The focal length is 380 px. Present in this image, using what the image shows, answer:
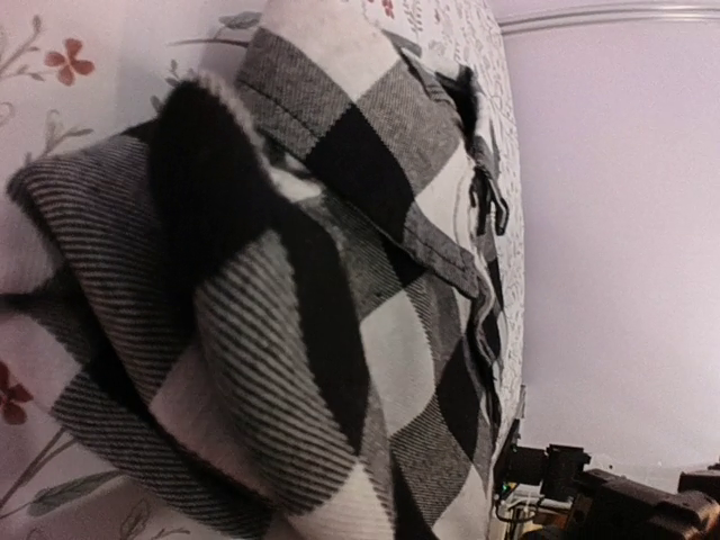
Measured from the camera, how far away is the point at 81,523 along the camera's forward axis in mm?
62

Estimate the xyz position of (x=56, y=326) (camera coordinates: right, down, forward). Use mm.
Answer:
(-65, 13, 65)

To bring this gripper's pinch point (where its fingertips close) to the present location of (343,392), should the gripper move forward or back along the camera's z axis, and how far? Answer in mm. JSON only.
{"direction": "back", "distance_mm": 30}

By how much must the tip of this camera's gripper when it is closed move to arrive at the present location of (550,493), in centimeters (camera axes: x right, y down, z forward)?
(29.2, 29.2, 36.3)

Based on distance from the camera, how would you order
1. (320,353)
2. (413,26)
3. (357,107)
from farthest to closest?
(413,26) > (357,107) > (320,353)

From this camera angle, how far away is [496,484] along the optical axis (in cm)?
50.5

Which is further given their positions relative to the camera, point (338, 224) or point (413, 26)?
point (413, 26)

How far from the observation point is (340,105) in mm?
91

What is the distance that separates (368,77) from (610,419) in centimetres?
79.8

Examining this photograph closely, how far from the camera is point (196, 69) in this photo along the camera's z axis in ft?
0.313

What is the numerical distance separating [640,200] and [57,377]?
768 mm

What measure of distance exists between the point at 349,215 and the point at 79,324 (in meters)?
0.072

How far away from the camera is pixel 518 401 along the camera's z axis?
2.110 feet

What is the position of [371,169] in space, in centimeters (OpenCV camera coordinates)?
(0.4, -2.5, 10.0)

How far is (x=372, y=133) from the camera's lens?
0.320 feet

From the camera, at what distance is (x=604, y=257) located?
1.964 feet

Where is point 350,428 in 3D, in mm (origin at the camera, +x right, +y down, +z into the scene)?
(-1, 28, 62)

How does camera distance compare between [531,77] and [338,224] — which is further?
[531,77]

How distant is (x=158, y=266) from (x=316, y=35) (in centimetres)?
6.6

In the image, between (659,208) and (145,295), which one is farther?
(659,208)

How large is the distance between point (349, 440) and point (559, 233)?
0.696 meters

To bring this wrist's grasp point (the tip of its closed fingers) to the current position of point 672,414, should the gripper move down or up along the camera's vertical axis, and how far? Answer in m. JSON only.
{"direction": "down", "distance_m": 0.240}

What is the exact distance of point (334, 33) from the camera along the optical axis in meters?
0.085

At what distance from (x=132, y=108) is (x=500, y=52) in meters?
0.638

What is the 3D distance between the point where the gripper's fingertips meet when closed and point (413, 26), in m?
0.261

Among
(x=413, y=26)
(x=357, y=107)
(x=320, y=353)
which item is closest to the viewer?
(x=320, y=353)

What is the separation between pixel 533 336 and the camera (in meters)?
0.683
